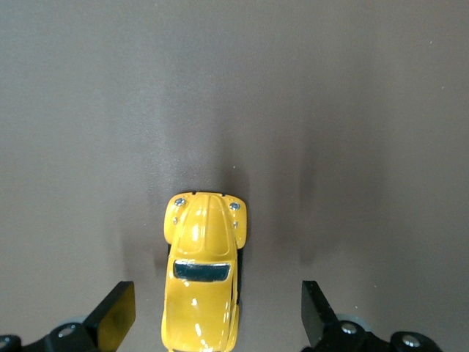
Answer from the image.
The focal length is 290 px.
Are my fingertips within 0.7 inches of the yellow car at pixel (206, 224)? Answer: No
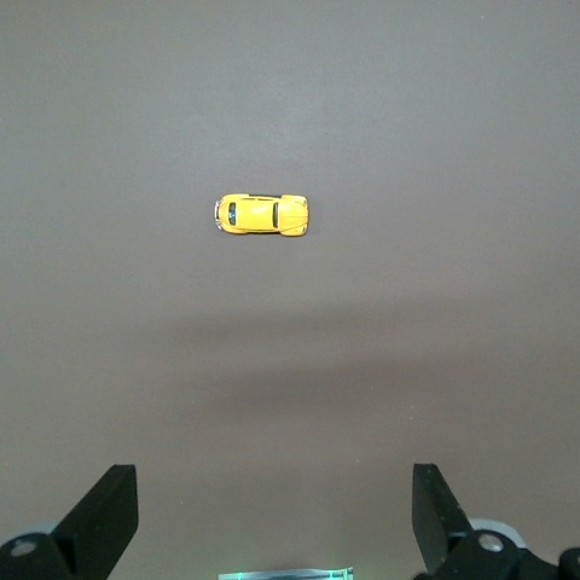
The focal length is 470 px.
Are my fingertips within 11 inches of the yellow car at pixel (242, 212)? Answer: No
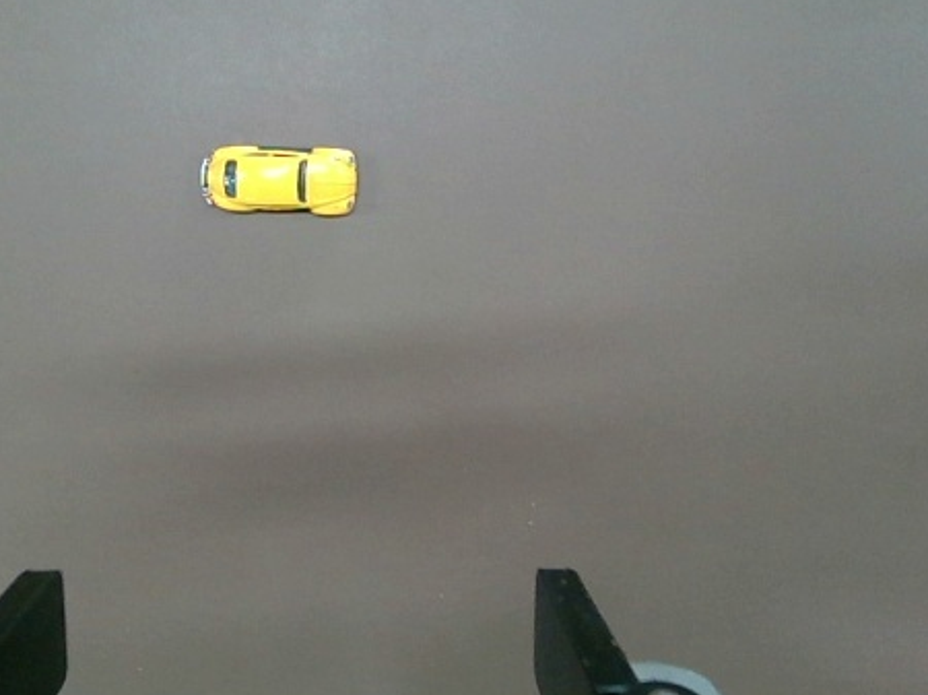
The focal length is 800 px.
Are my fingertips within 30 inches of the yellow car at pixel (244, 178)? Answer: Yes
